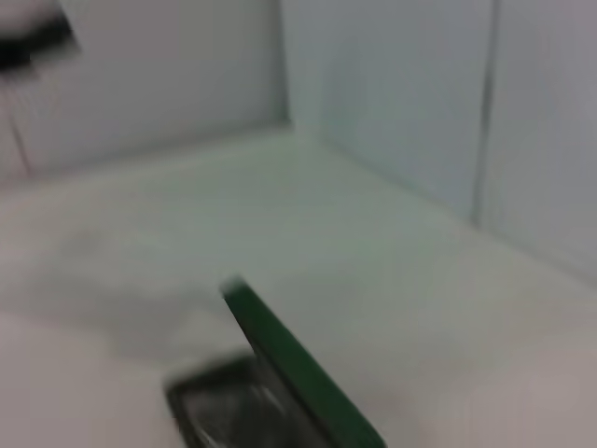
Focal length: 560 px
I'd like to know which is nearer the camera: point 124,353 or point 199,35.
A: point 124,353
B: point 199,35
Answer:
A
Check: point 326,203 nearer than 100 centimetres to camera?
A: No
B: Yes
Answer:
B
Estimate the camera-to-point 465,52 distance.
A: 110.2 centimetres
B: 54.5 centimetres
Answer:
B
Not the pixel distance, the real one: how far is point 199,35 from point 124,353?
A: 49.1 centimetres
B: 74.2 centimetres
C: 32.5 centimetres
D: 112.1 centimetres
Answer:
A
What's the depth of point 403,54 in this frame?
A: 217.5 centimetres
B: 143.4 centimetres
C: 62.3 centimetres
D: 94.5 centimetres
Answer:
C
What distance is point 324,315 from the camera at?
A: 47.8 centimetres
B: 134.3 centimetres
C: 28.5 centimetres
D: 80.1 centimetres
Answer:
A
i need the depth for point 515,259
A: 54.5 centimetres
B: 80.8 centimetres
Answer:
A
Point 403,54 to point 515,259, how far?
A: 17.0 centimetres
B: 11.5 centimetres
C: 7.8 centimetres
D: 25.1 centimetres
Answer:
D
